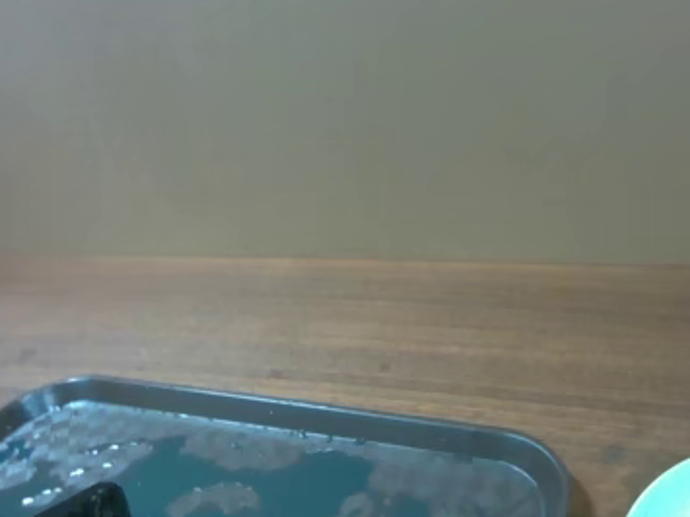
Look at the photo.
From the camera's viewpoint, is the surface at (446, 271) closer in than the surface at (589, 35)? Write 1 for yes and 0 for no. 0
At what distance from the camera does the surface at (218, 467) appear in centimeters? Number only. 40.1
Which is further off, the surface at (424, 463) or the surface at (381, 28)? surface at (381, 28)
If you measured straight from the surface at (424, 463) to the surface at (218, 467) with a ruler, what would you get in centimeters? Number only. 12.9
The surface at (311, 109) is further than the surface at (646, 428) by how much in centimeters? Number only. 27.9
